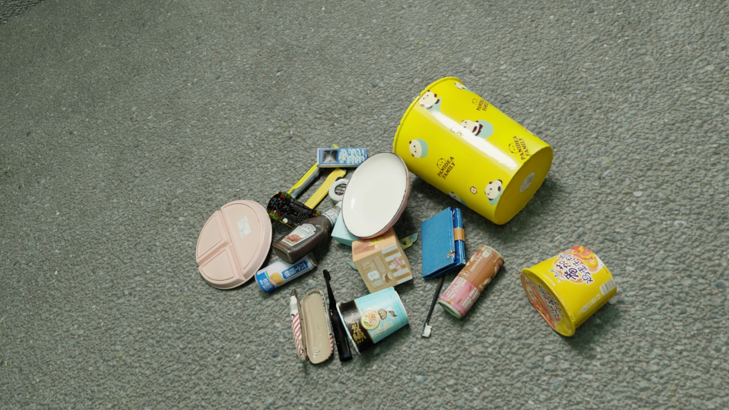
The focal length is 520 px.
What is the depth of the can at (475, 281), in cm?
102.3
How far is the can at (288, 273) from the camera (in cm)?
118.6
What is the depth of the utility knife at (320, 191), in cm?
128.7
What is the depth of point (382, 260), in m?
1.042
